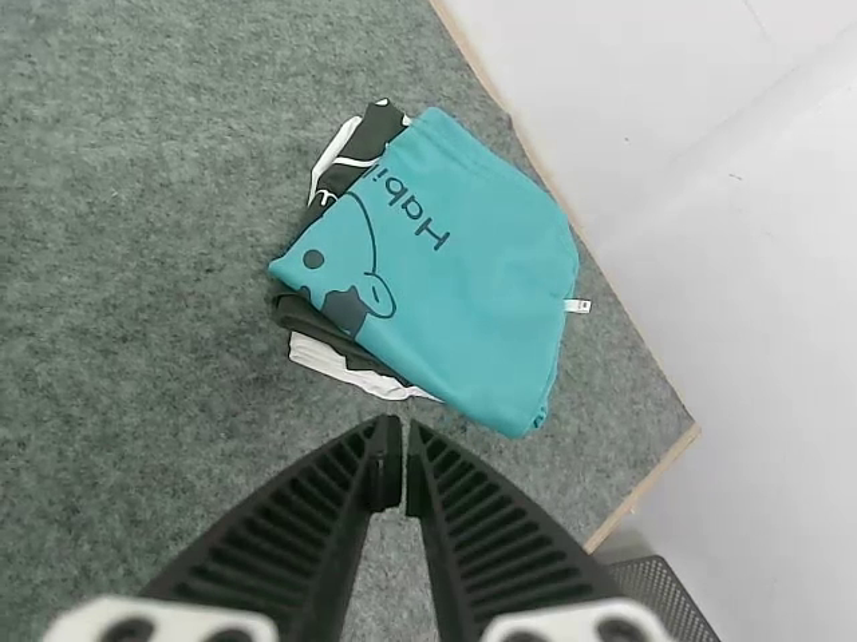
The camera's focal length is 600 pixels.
**Question:** need width of the teal shirt
**Answer:** about 13.9 cm

**Question:** Depth to the teal shirt, please.
**Answer:** about 31.7 cm

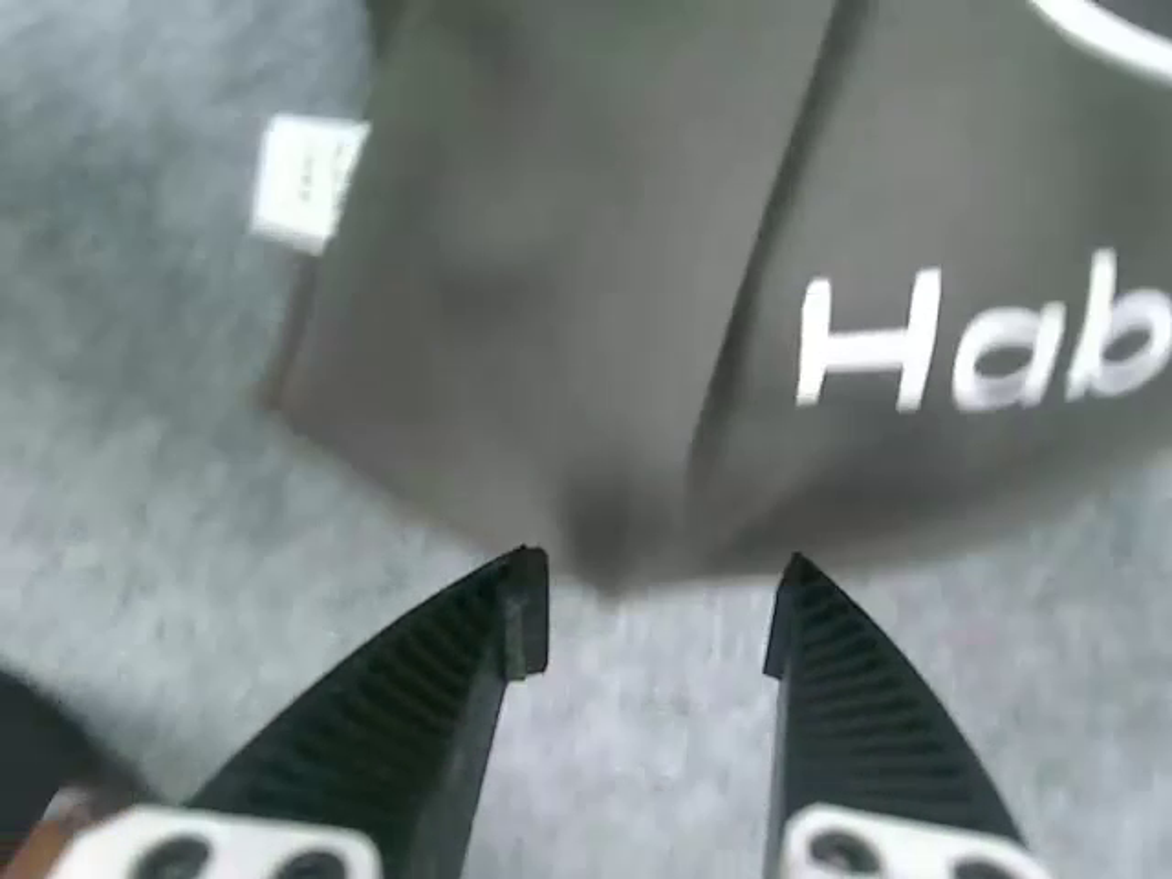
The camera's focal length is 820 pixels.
**Question:** need width of the small white label
**Answer:** about 1.6 cm

**Question:** Depth to the small white label, please.
**Answer:** about 14.2 cm

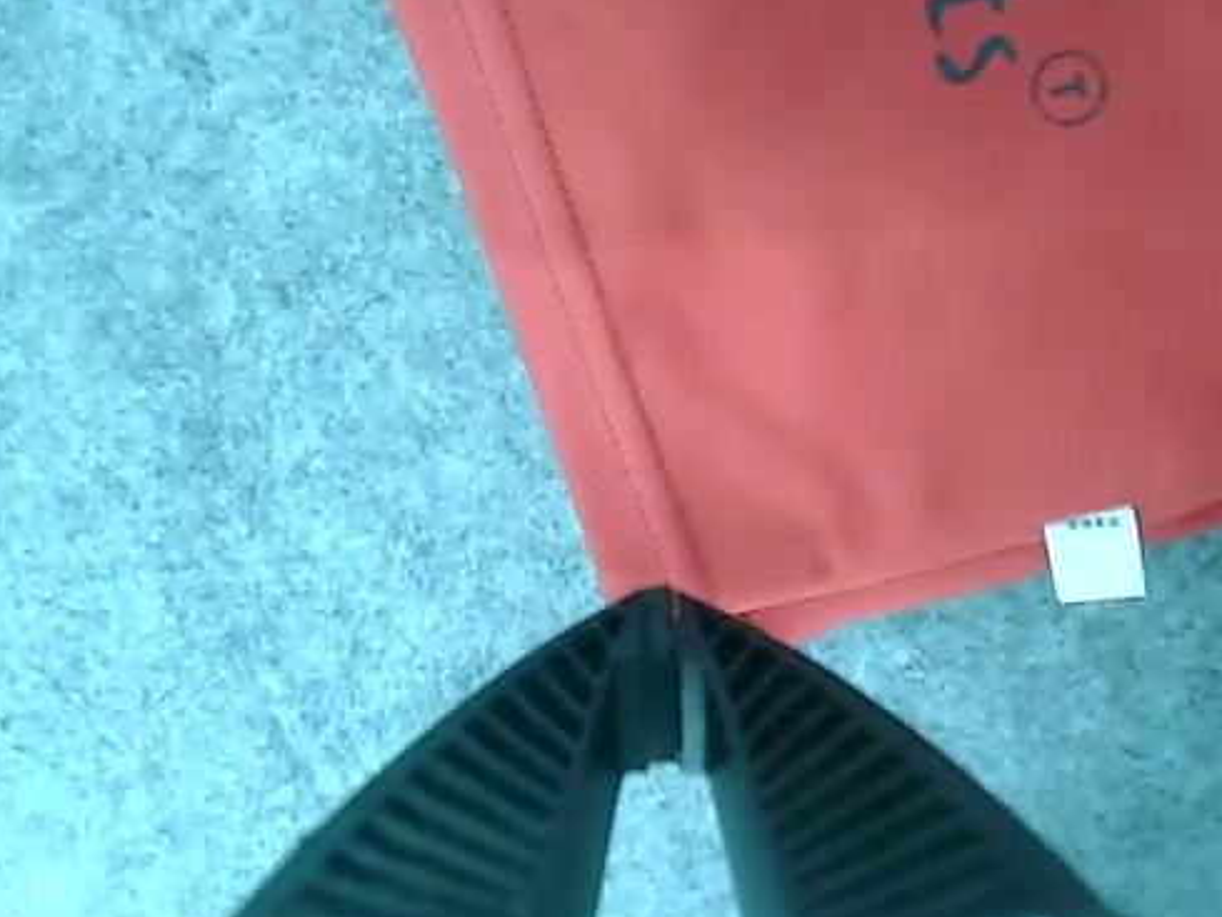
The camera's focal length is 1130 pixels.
**Question:** need width of the small white tag
**Answer:** about 1.5 cm

**Question:** Depth to the small white tag, please.
**Answer:** about 19.4 cm

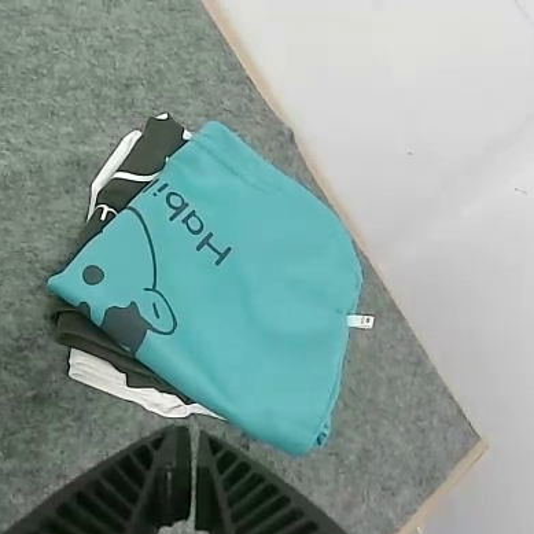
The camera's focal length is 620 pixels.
**Question:** need width of the folded teal shirt
**Answer:** about 13.9 cm

**Question:** Depth to the folded teal shirt, please.
**Answer:** about 32.0 cm

